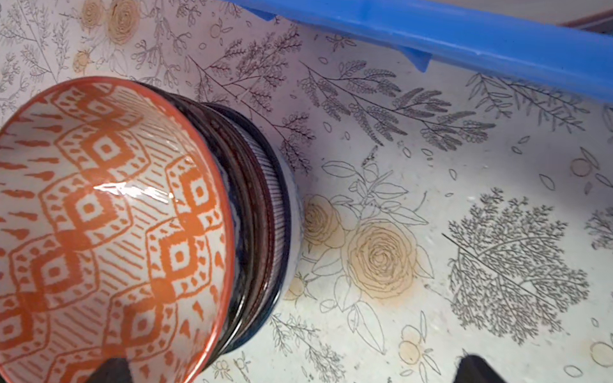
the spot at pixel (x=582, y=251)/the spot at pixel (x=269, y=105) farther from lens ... the spot at pixel (x=269, y=105)
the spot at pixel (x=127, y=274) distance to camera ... 0.208 m
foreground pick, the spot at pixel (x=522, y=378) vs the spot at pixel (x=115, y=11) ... the spot at pixel (x=522, y=378)
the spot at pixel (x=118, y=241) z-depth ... 0.210 m
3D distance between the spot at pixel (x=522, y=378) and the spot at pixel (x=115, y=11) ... 0.351 m
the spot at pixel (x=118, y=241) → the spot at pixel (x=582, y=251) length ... 0.210 m
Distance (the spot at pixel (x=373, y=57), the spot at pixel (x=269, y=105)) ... 0.070 m
